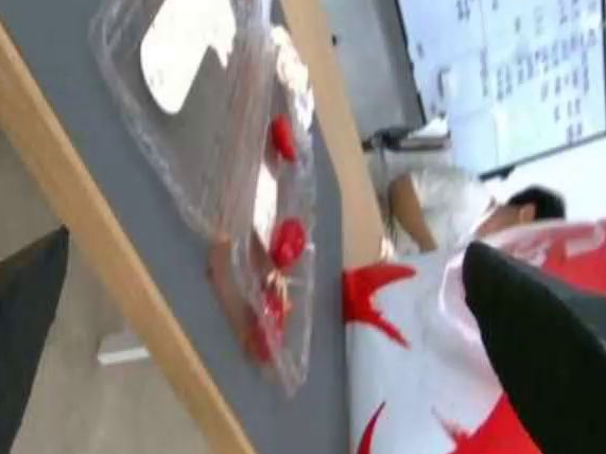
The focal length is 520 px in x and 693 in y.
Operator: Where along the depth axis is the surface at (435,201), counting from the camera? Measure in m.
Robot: ~2.309 meters.
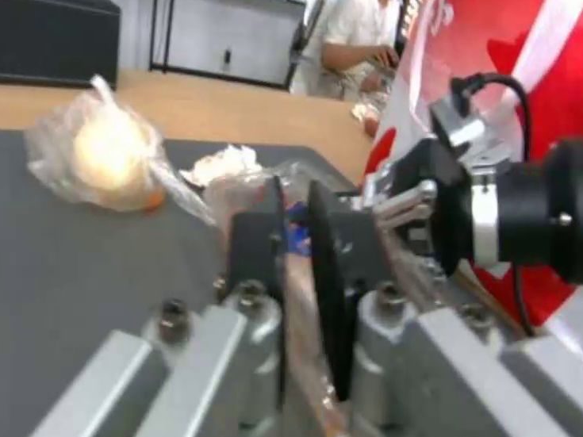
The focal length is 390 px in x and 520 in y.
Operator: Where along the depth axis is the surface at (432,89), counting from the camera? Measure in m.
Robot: ~0.406 meters.
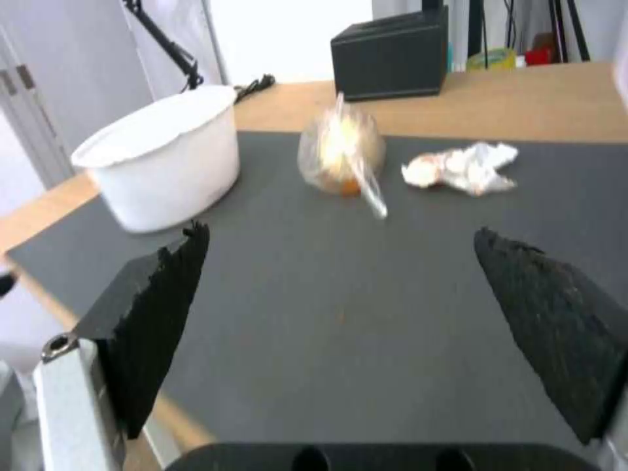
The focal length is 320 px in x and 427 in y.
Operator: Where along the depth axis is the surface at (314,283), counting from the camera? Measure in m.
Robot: ~0.307 meters.
